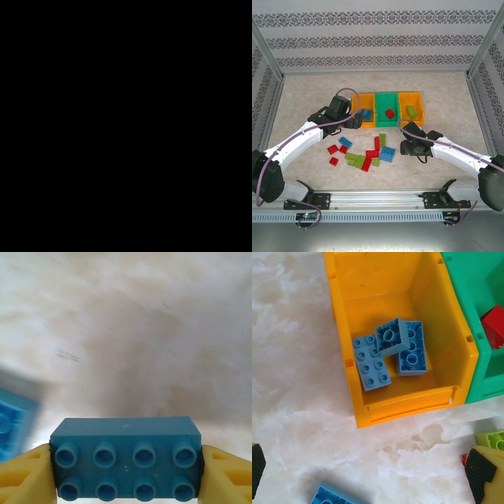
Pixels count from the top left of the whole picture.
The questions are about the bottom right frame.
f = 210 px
Relative move from jaws to the red brick at pixel (499, 325)? Reply in plain English. -> The fingertips will meet the red brick at pixel (499, 325) after a gripper-frame move of 163 millimetres right, 23 millimetres up and 181 millimetres forward.
Q: how far are the fingertips from the green bin at pixel (492, 383)? Reply in plain English. -> The distance separating the green bin at pixel (492, 383) from the fingertips is 187 millimetres.
